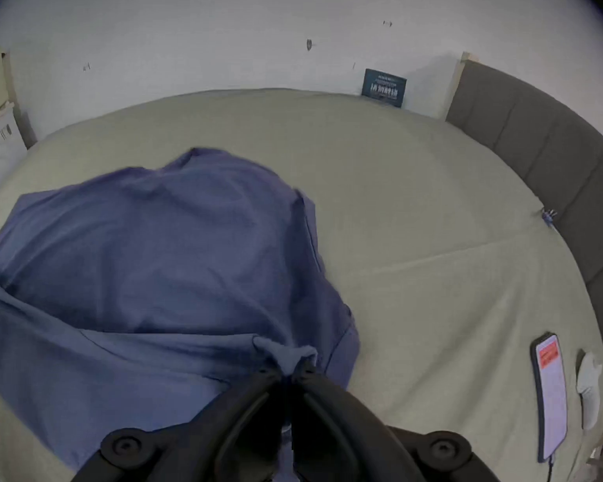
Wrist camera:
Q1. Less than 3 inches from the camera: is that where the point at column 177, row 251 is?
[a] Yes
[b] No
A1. [b]

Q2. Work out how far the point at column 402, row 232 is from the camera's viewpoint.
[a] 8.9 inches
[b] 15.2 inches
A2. [a]

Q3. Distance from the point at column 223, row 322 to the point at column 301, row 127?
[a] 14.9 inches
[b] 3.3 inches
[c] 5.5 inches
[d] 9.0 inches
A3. [a]

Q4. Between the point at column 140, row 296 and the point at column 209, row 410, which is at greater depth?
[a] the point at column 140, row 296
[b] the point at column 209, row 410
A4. [a]

